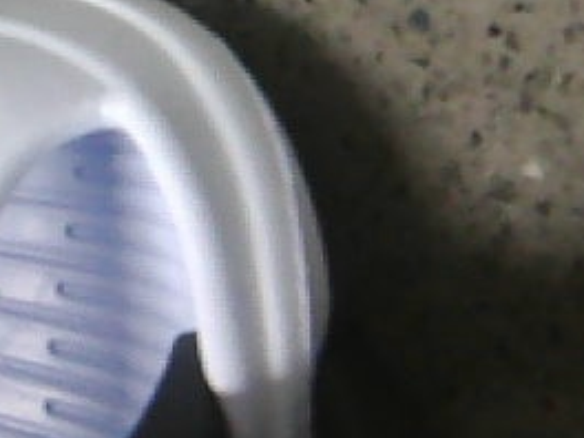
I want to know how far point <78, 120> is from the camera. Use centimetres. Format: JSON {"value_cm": 12.6}
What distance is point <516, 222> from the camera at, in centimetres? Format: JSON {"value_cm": 12.1}
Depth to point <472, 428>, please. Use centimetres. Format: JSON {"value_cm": 12.6}
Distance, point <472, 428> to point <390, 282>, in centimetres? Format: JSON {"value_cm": 1.9}
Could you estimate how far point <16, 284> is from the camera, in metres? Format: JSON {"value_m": 0.155}
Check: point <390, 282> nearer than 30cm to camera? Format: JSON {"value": true}
